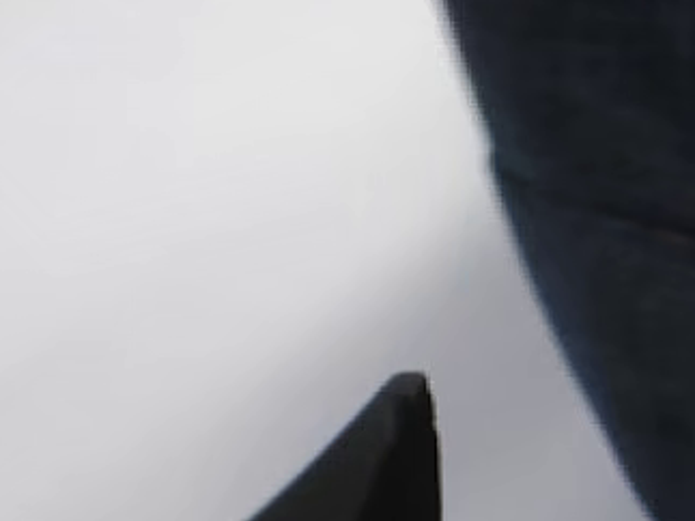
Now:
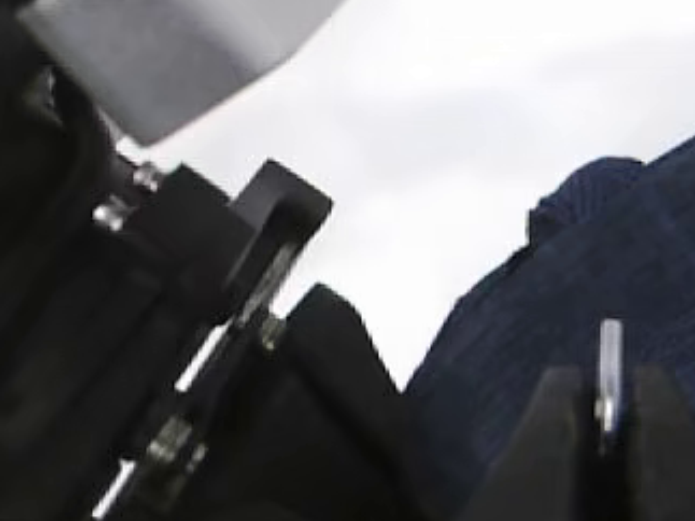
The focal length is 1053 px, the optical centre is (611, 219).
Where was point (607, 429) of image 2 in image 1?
on the gripper
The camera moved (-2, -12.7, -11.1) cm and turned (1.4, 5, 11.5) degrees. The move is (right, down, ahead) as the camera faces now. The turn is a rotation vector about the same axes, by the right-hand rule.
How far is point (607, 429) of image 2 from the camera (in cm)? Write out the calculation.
Same point in image 1: it moves with the camera, so can't triangulate
Estimated depth: about 10.5 cm
